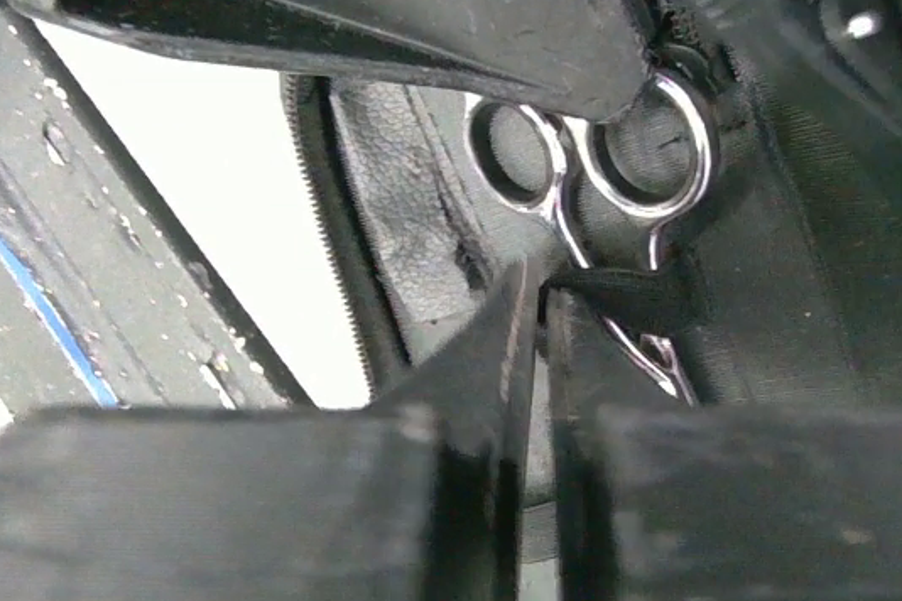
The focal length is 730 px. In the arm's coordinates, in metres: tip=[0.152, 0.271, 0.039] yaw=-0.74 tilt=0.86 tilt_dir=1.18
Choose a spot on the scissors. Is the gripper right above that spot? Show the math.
Scissors: at (576, 152)
Spot straight below the gripper: (567, 281)
Offset right in the picture ~ 0.003 m
Offset up in the picture ~ 0.028 m
Picture right, in the arm's axes = (cos(yaw), sin(yaw)) = (cos(-0.74), sin(-0.74)) = (0.738, -0.674)
Picture up, in the arm's axes = (-sin(yaw), cos(yaw)) = (0.674, 0.738)
Move = offset right * picture right + offset up * picture up = 0.003 * (0.738, -0.674) + 0.028 * (0.674, 0.738) = (0.021, 0.019) m
New position = tip + move = (0.152, 0.271) + (0.021, 0.019) = (0.173, 0.290) m
Length of the move = sqrt(0.021**2 + 0.019**2) = 0.028 m
Lined up (within 0.02 m)? 0.028 >= 0.02, so no
